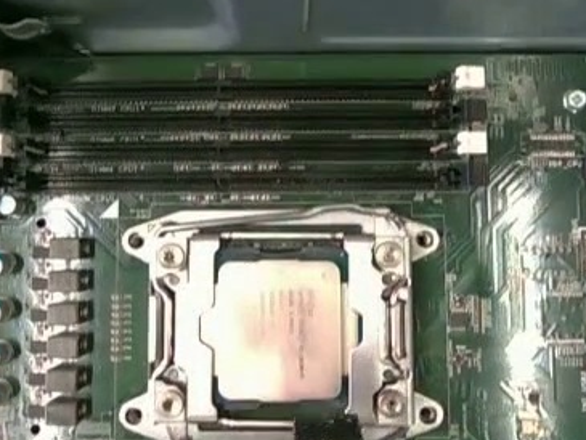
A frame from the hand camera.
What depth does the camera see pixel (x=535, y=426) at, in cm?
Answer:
20.5
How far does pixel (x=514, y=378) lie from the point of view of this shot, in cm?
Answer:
20.6
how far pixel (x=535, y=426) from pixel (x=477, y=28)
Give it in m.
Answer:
0.128
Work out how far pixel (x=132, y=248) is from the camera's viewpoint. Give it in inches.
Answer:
8.2
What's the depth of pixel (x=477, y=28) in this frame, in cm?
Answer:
19.6
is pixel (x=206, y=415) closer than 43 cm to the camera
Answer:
yes
